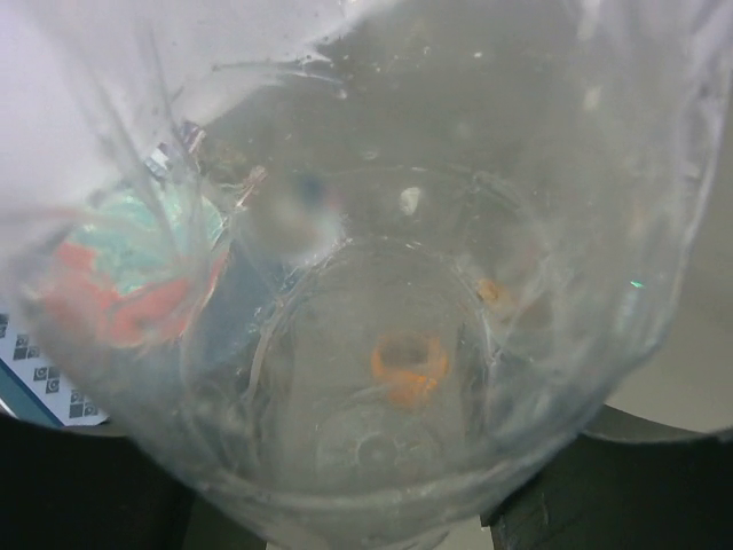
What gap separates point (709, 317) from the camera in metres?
0.47

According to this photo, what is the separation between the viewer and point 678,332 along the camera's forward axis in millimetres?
461

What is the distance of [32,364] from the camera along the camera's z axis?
0.49 meters

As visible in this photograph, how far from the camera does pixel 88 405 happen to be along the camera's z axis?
466 mm

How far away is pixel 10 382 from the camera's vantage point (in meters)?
0.48

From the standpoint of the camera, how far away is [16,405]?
47.2cm
